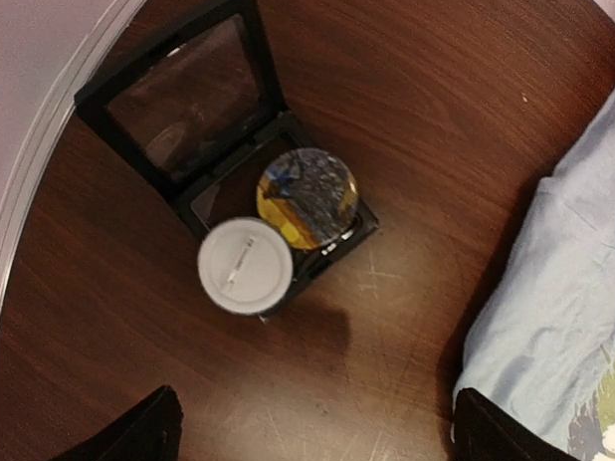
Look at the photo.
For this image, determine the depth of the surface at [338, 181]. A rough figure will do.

The camera is 14 centimetres from the surface at [338, 181].

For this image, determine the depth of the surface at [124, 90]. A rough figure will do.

The camera is 9 centimetres from the surface at [124, 90].

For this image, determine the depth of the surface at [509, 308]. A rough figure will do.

The camera is 15 centimetres from the surface at [509, 308].

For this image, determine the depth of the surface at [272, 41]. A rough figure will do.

The camera is 16 centimetres from the surface at [272, 41].

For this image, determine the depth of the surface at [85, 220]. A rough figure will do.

The camera is 15 centimetres from the surface at [85, 220].

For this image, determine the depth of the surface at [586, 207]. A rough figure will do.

The camera is 15 centimetres from the surface at [586, 207].

